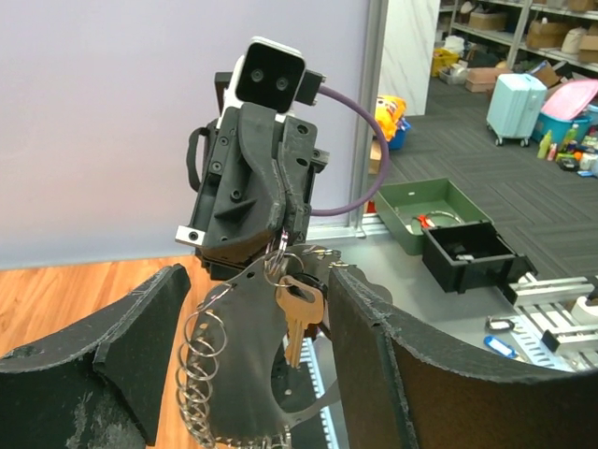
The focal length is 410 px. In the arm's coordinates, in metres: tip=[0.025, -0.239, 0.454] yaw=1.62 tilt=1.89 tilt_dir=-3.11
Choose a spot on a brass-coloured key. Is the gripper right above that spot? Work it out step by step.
Brass-coloured key: at (299, 298)
Spot straight below the gripper: (262, 400)
Gap right in the image ≈ 0.019 m
Gap up in the image ≈ 0.011 m
Image right, in the arm's axes = (cos(yaw), sin(yaw)) = (cos(1.62), sin(1.62)) = (-0.049, 0.999)
Image up, in the arm's axes = (-sin(yaw), cos(yaw)) = (-0.999, -0.049)
Move = gap right × image right + gap up × image up = 0.019 × (-0.049, 0.999) + 0.011 × (-0.999, -0.049) = (-0.012, 0.018) m
Goal = tip + move = (0.025, -0.239) + (-0.012, 0.018) = (0.013, -0.221) m
Distance to move = √((-0.012)² + 0.018²) = 0.022 m
Lined up (within 0.02 m)? 0.022 ≥ 0.02, so no
